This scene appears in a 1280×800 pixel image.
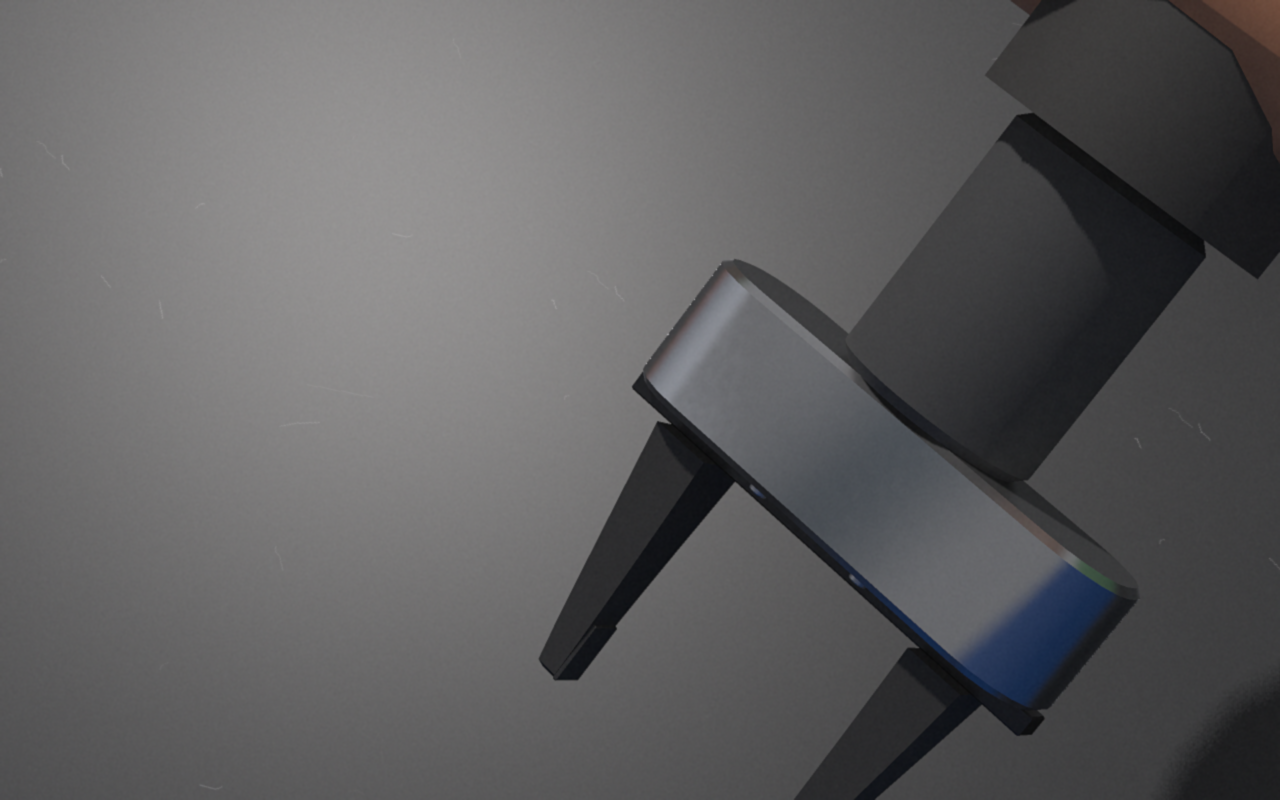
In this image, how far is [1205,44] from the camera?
20.12 inches

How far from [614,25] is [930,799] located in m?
0.309

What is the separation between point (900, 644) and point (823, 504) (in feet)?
0.732

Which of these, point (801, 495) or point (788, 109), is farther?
point (788, 109)

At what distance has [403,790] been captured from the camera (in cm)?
74.8

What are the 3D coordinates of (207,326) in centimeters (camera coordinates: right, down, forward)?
(-15.1, -2.6, 81.6)

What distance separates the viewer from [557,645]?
23.74 inches

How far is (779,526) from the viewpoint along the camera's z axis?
0.785 m

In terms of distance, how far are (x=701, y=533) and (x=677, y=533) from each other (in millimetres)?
184

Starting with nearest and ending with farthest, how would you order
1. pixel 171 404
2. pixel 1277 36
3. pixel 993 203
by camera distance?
pixel 1277 36 → pixel 993 203 → pixel 171 404

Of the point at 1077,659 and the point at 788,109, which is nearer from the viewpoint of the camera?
the point at 1077,659

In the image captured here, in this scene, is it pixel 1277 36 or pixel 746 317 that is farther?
pixel 746 317

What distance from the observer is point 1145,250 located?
534 millimetres

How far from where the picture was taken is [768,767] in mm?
751

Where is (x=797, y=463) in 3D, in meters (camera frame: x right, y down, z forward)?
(0.038, 0.015, 0.560)

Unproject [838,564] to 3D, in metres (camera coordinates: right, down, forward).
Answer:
(0.049, 0.040, 0.572)

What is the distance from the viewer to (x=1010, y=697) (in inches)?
21.20

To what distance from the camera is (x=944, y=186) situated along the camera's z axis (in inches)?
33.00

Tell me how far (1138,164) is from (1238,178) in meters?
0.023

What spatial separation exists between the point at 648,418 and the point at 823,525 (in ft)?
0.822

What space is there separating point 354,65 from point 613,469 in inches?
7.36

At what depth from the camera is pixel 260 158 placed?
2.767 ft

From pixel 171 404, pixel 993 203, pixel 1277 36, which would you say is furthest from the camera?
pixel 171 404
